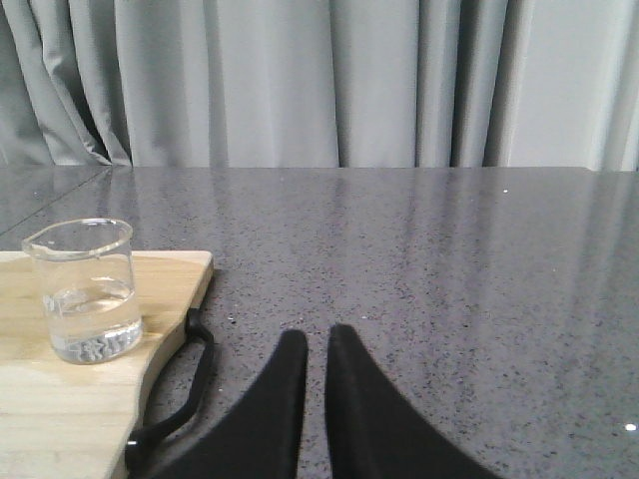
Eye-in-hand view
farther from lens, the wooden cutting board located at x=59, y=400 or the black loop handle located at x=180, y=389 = the black loop handle
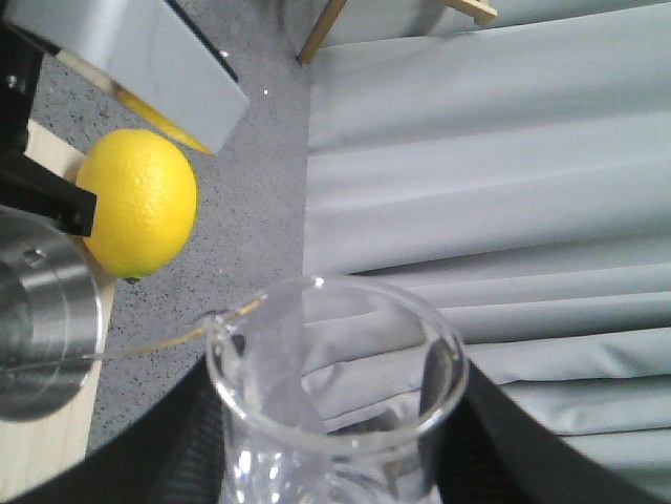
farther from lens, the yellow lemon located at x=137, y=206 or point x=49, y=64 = point x=49, y=64
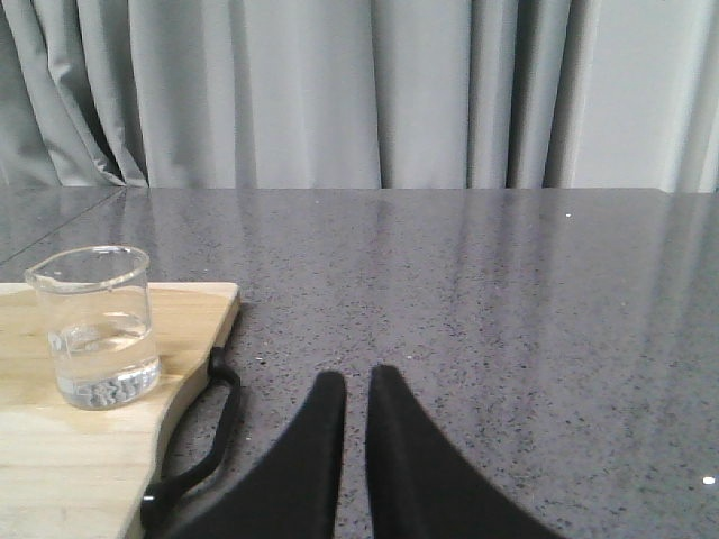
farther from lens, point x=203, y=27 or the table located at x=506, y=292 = point x=203, y=27
